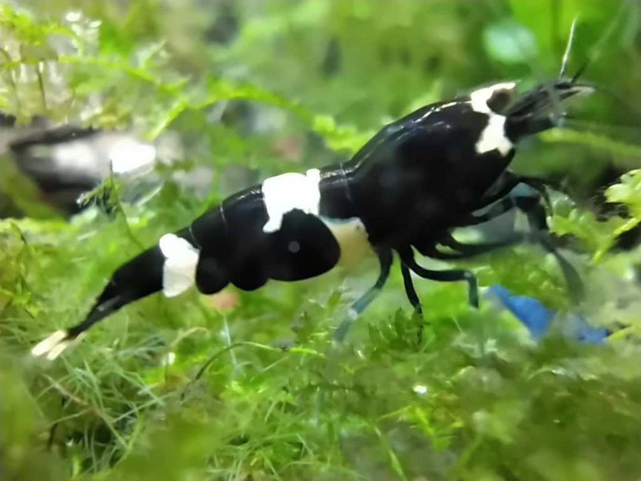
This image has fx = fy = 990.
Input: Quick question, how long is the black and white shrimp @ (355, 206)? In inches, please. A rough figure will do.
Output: Approximately 1 in.
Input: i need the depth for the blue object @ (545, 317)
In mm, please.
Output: Approximately 41 mm.
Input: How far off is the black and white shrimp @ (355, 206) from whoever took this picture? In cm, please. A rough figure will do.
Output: Approximately 4 cm.
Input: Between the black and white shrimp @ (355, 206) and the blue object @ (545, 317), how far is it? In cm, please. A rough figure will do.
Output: Approximately 1 cm.
